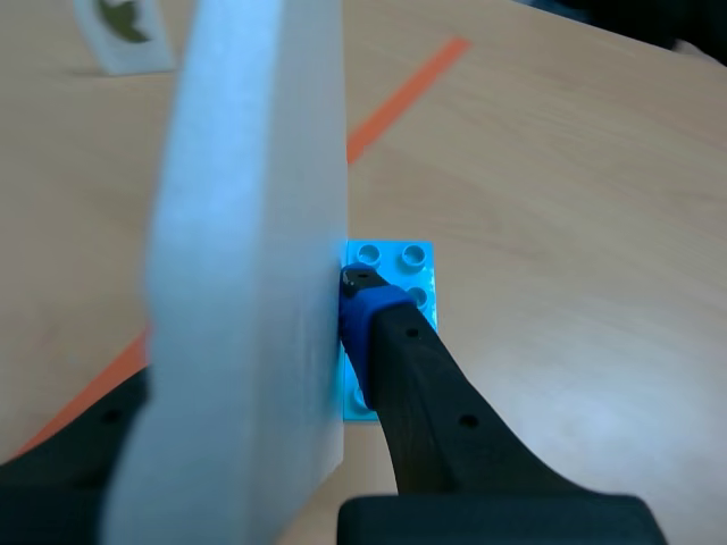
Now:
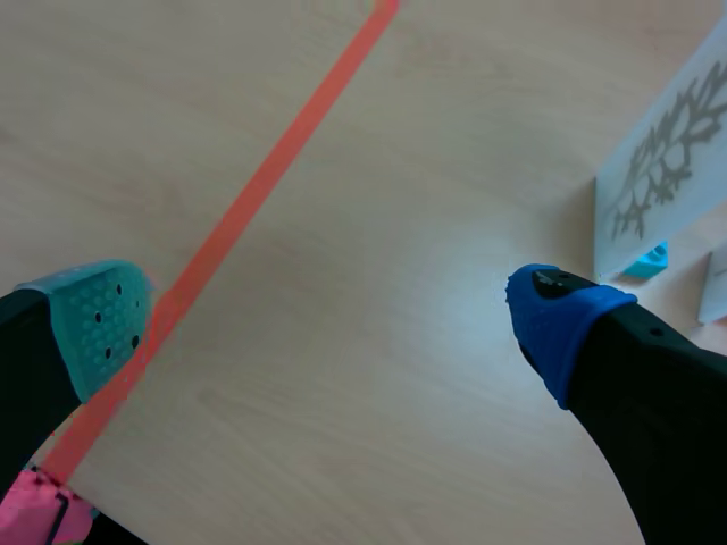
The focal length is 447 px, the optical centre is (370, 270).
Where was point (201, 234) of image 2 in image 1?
[61, 396]
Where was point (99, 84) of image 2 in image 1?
[17, 181]
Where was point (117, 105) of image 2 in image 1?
[27, 208]
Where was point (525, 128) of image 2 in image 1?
[506, 301]
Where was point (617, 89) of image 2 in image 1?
[628, 261]
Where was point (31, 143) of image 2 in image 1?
out of view
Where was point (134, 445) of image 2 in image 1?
out of view
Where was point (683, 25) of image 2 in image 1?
[711, 191]
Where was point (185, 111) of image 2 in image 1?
[100, 227]
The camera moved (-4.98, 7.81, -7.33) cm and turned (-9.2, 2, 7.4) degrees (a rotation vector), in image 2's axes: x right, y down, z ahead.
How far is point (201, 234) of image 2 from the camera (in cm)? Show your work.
In image 1: (61, 396)
Lens distortion: small
Corrected for the turn = (61, 396) rotated by (9.2, -2, -7.4) degrees = (64, 362)
Shift in x = 64 - 201 = -137 px
Pixels from centre = 64 - 370 = -306 px
Depth = (focal length * move right - pixels from centre * move ahead) / shift = (447 * (-4.98) - (-306) * (-7.33)) / (-137) = (-2226.06 - 2242.98) / (-137) = -4469.04 / (-137) = 32.6 cm
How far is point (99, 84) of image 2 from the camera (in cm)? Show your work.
In image 1: (17, 181)
Lens distortion: small
Corrected for the turn = (17, 181) rotated by (9.2, -2, -7.4) degrees = (-38, 151)
Shift in x = -38 - 99 = -137 px
Pixels from centre = -38 - 370 = -408 px
Depth = (focal length * move right - pixels from centre * move ahead) / shift = (447 * (-4.98) - (-408) * (-7.33)) / (-137) = (-2226.06 - 2990.64) / (-137) = -5216.7 / (-137) = 38.1 cm
